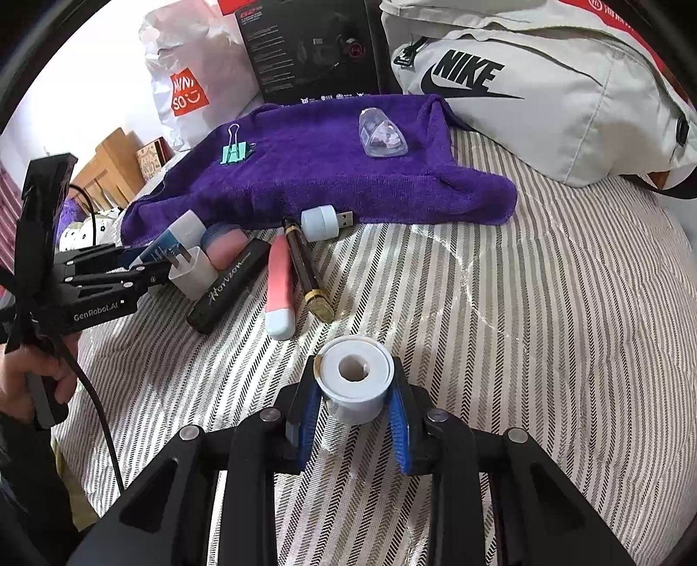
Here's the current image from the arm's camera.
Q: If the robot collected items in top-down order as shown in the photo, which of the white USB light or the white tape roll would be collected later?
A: the white tape roll
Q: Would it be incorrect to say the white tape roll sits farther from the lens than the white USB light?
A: yes
